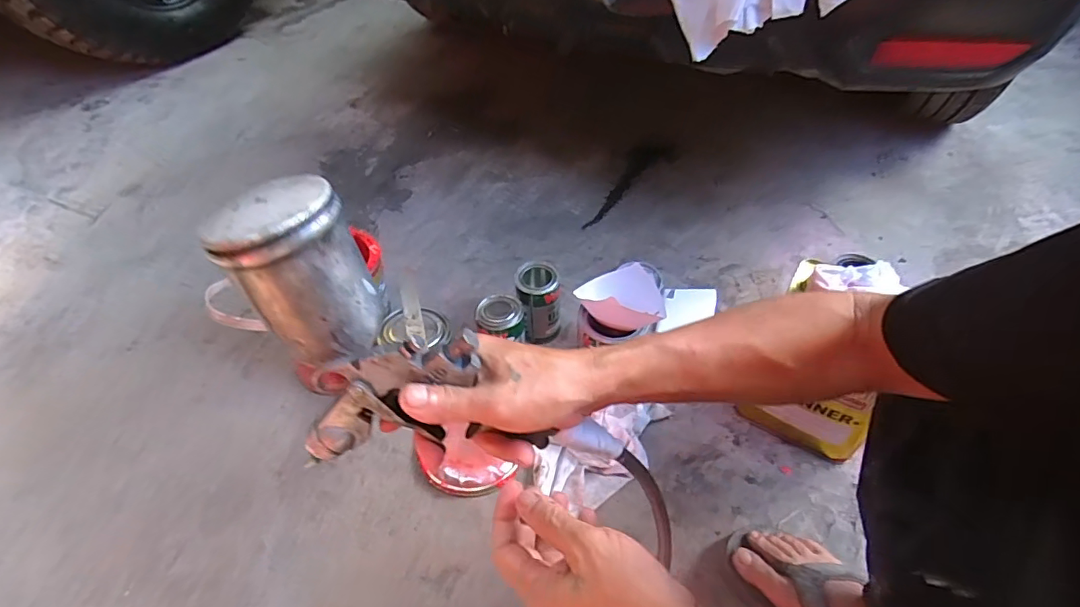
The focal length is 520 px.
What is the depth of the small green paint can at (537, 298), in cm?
90.3
